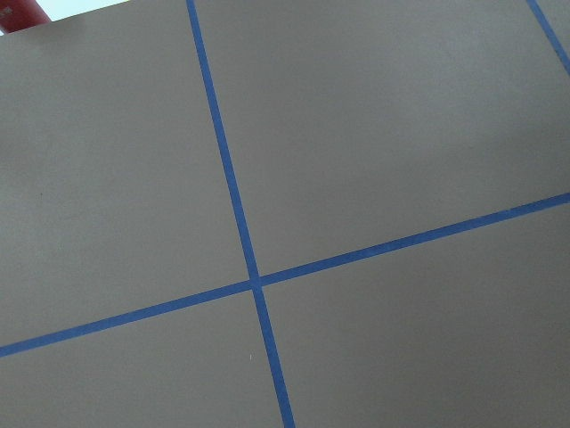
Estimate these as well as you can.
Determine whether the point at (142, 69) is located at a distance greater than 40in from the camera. No
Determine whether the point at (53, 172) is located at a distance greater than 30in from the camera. No
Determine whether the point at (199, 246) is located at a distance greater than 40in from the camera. No
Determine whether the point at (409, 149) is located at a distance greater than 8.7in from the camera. Yes
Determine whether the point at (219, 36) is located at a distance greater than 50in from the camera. No
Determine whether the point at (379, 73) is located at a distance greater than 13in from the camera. Yes
